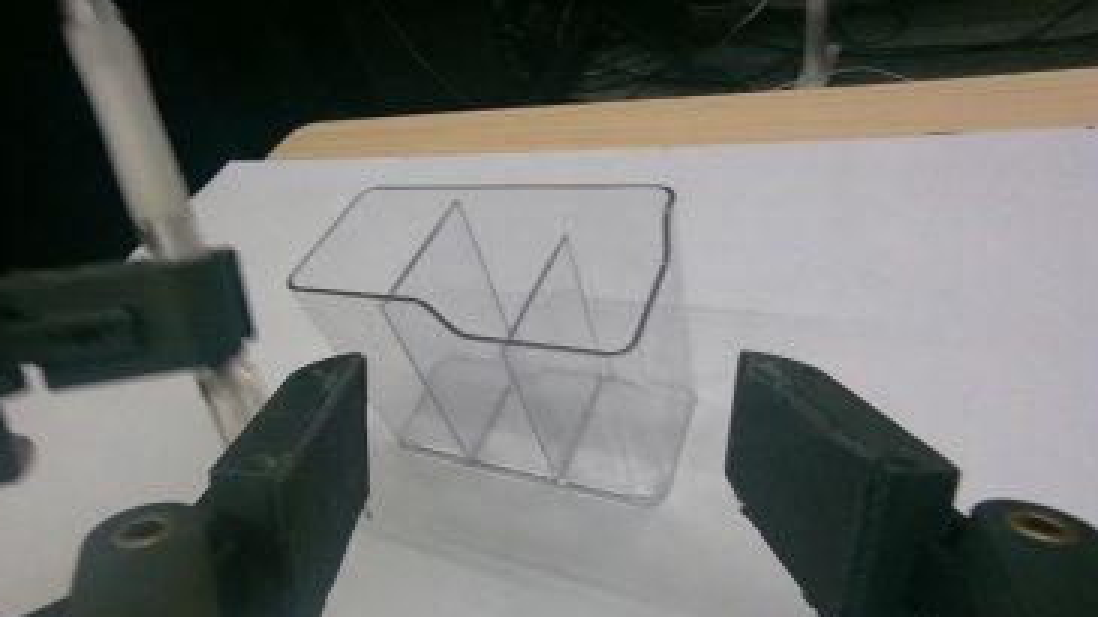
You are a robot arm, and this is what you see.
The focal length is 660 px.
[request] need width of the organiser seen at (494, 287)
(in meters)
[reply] around 0.13 m
